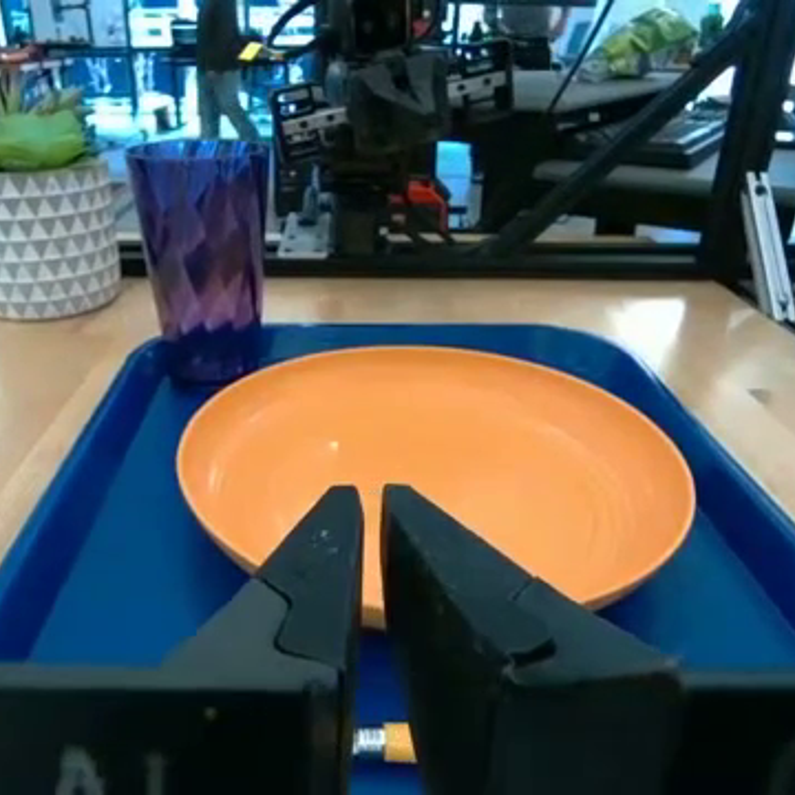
Operator: Along the approach vector, what's the offset from the TCP to the plate at <438, 469>, in millimetres? No need to be exact. Return JSON.
Robot: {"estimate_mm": 279}
Operator: On which side, left or right, of the fingers is the plate at <438, 469>? Return JSON.
Robot: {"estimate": "right"}
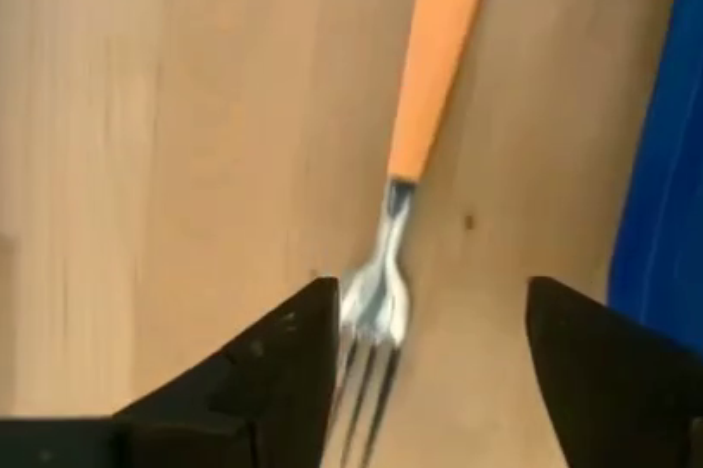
Operator: Along the approach vector, what's the offset from the TCP to the fork at <427, 87>, in millimetres? No need to be exact. Return JSON.
Robot: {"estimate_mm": 68}
